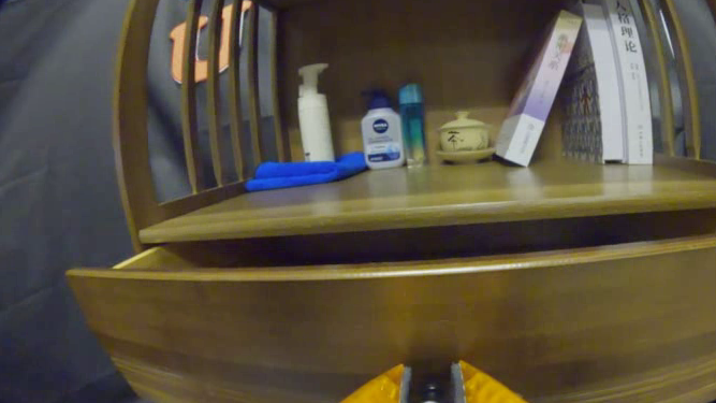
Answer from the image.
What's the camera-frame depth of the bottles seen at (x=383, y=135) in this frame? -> Around 51.5 centimetres
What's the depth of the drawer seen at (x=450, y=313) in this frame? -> Around 13.4 centimetres
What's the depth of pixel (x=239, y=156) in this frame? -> Around 45.5 centimetres
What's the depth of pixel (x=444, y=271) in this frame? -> Around 13.1 centimetres
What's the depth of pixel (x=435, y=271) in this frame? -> Around 13.2 centimetres
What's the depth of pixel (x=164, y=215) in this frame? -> Around 30.4 centimetres
